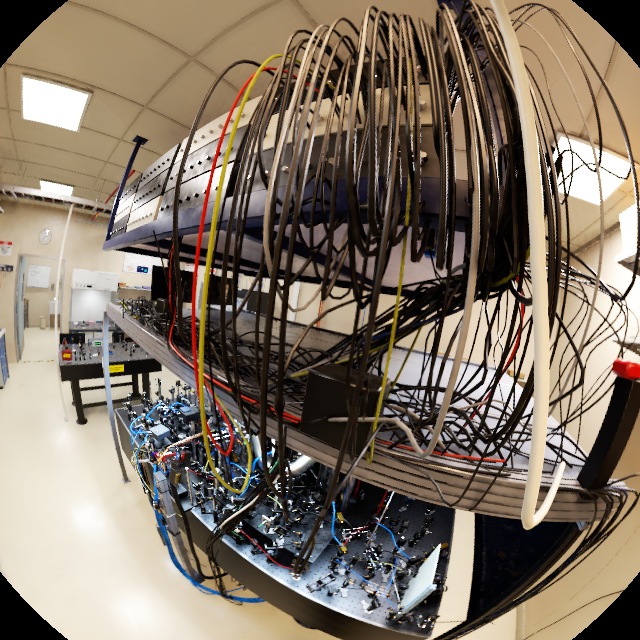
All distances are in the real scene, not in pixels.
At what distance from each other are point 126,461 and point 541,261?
3.181m

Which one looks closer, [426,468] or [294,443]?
[426,468]

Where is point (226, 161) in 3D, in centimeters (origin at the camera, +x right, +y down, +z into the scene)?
(-11.5, -19.5, 24.3)

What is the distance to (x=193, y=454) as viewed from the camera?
1207 mm

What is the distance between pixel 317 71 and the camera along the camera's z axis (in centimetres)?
16.5

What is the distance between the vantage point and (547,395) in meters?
0.087

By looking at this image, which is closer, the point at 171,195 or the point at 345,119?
the point at 345,119

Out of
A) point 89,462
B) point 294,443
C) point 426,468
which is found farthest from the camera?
point 89,462

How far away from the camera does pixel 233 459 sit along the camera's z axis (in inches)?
49.84

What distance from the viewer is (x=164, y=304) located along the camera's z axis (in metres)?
0.898

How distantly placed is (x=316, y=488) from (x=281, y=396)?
1167 millimetres

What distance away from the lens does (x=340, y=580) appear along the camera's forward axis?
0.612 meters

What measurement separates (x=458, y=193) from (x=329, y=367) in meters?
0.387

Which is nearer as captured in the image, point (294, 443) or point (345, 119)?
point (345, 119)

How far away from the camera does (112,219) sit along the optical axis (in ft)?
4.195

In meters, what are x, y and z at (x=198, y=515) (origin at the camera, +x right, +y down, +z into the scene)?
(-0.600, 0.966, 0.834)

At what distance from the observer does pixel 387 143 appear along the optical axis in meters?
0.255

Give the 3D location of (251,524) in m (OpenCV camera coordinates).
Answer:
(-0.301, 0.898, 0.785)

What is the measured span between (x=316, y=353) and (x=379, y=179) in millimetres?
1011

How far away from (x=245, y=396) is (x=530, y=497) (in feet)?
1.831

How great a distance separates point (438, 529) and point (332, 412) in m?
1.285

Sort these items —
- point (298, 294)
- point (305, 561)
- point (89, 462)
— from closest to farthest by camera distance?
point (305, 561) → point (89, 462) → point (298, 294)

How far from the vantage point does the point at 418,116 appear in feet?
0.596
